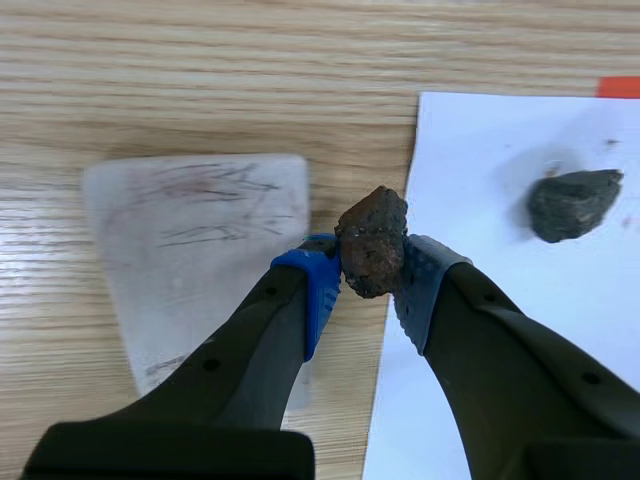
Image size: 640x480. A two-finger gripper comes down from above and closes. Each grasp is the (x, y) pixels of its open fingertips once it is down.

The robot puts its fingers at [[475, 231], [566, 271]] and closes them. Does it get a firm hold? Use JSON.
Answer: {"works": false, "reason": "misses"}

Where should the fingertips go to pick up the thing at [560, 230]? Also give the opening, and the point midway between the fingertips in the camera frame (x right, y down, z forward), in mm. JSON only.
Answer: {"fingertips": [[516, 172], [606, 222]], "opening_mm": 45, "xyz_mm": [83, -17, 134]}

